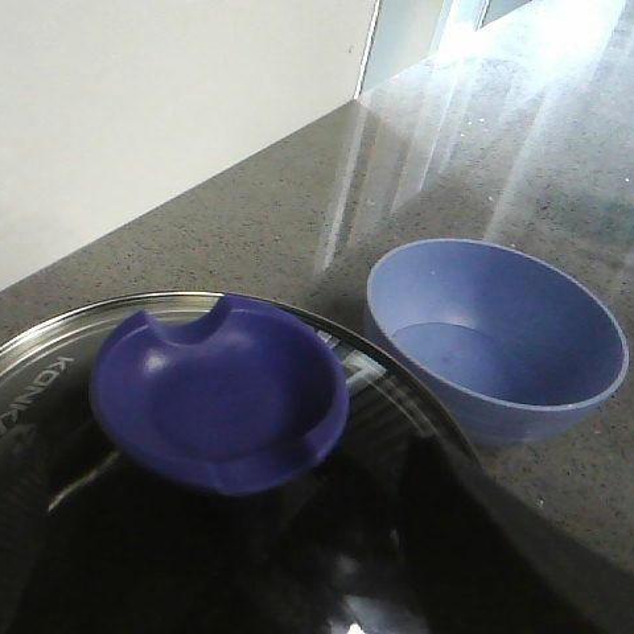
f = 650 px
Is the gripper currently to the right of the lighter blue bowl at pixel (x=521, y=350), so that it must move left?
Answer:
No.
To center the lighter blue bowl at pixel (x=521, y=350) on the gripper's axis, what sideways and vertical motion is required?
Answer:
It's 20.0 centimeters right and 12.0 centimeters down.
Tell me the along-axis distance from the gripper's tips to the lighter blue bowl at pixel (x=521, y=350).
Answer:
29.8 centimeters from the fingertips.
